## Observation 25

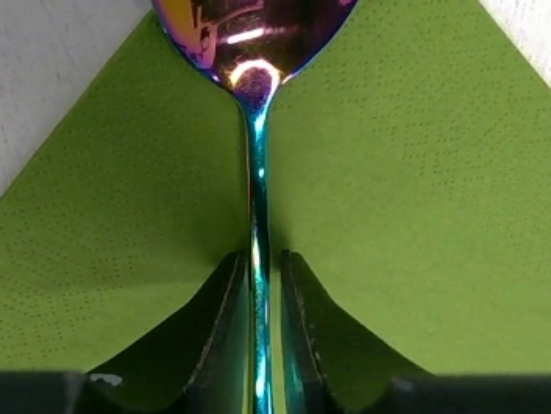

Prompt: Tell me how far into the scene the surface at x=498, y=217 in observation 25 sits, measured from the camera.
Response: 16.1 cm

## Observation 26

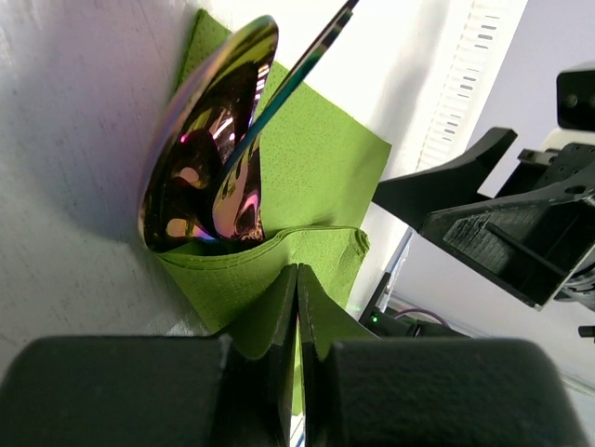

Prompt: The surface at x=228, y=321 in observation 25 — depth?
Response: 10.2 cm

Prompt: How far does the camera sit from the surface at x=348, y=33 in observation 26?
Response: 14.6 cm

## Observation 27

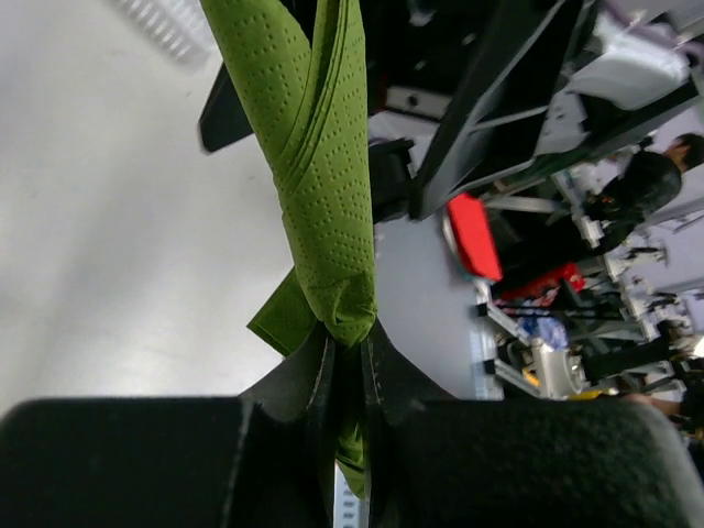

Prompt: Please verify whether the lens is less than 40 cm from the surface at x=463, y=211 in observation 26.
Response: yes

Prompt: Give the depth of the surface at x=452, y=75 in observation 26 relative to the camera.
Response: 39.0 cm

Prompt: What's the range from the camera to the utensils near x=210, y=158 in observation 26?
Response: 8.8 cm

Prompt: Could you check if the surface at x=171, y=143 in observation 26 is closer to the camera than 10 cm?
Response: yes

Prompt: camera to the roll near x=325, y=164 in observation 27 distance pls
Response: 9.6 cm

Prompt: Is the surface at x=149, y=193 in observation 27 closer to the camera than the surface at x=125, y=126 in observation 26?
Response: no

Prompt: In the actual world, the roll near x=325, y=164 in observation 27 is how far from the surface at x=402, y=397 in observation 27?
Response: 5.2 cm

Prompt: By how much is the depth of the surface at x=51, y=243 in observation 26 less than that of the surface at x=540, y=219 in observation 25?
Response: 9.5 cm

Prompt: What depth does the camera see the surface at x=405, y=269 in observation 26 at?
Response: 83.9 cm

